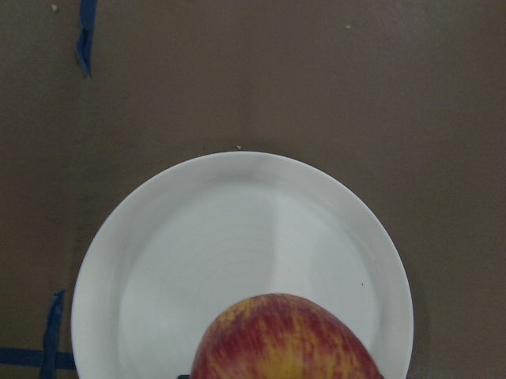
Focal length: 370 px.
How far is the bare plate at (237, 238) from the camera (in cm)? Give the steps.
Actual size ≈ 17.5 cm
Edges: (81, 265), (402, 265)
Size in pixels = 402 - 81 = 321 px
Distance from the camera = focal length × actual size / size in pixels = 370 × 17.5 / 321 = 20.2 cm
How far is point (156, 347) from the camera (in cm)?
20.8
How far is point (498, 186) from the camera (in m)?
0.225
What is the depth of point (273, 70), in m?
0.227
